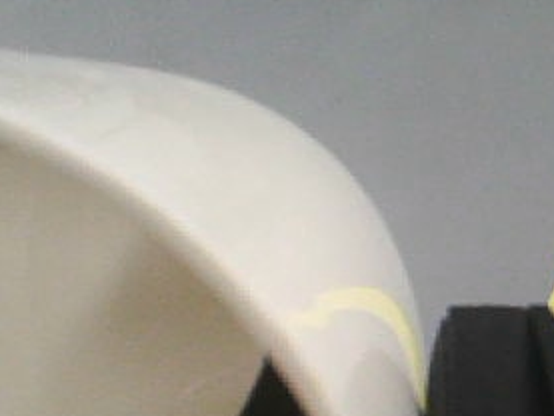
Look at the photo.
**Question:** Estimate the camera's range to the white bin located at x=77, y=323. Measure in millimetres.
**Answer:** around 161 millimetres

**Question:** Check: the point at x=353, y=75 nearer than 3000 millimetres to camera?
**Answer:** yes

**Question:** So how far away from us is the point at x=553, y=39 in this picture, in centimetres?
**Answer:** around 211.2 centimetres

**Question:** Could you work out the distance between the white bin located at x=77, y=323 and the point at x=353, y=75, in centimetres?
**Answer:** around 195.3 centimetres

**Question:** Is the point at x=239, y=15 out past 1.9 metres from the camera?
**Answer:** yes

